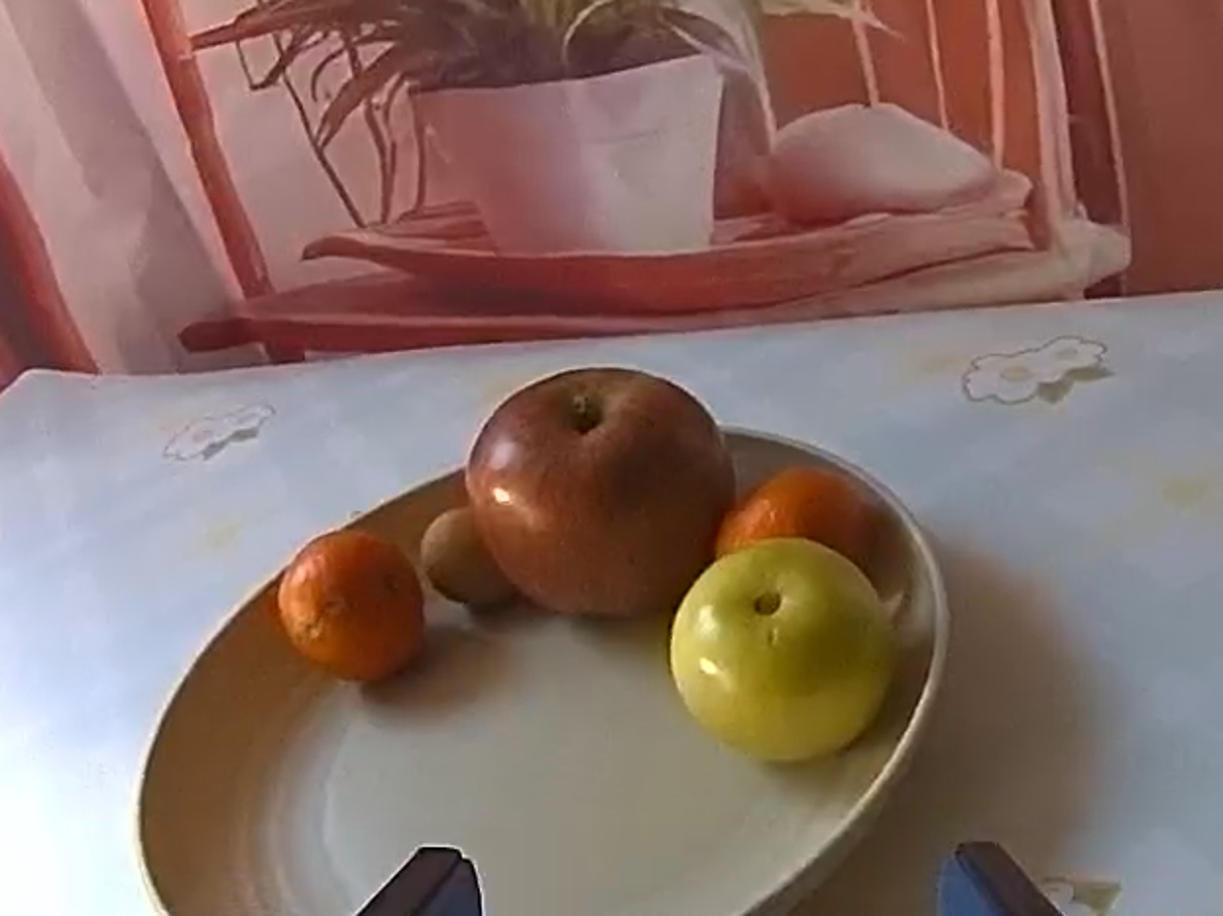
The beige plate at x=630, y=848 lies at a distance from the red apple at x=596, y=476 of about 9 centimetres.
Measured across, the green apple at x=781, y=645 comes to 5 centimetres.
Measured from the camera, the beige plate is 31 centimetres away.
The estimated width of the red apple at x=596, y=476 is 7 centimetres.
